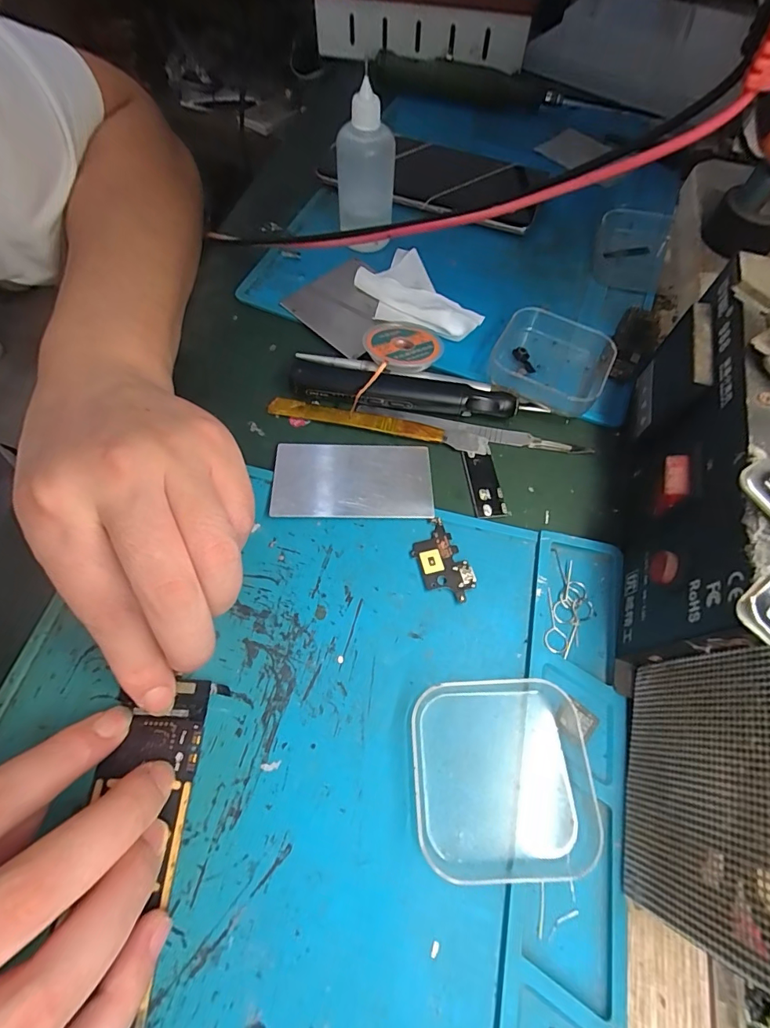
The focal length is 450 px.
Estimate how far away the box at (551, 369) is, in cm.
25.7
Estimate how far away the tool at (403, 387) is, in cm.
24.7
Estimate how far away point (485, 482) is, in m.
0.231
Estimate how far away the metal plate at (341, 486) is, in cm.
23.0
